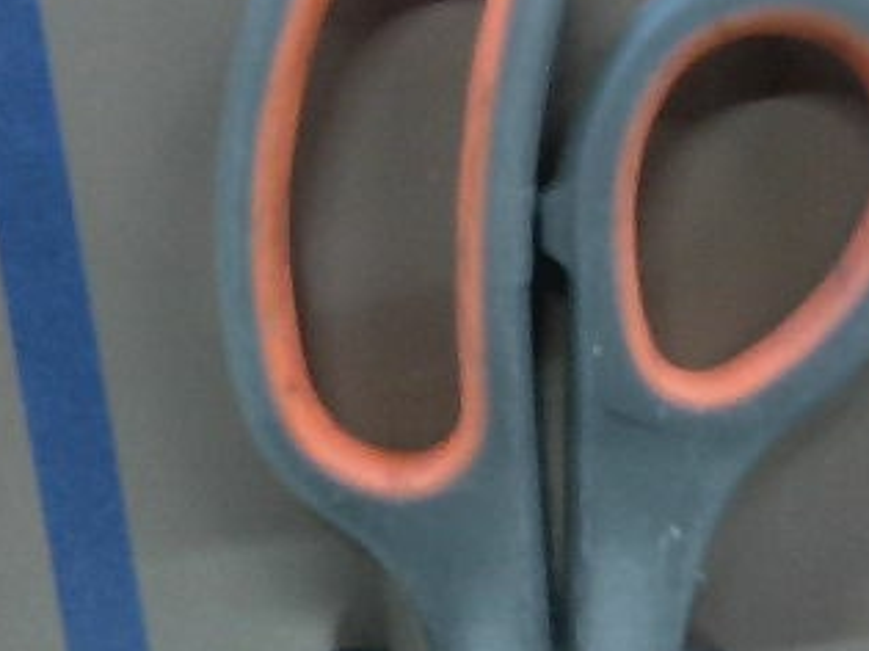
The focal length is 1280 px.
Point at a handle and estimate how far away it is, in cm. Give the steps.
Position in the image: (448, 514)
Edge pixels: (226, 315), (529, 319)
Span in pixels = √((529 − 226)² + (319 − 315)²) = 303 px
Actual span ≈ 3.4 cm
Depth = focal length × actual span / span in pixels = 1280 × 3.4 / 303 = 14.4 cm
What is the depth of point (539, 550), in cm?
14.2
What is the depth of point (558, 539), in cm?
14.6
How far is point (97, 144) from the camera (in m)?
0.148
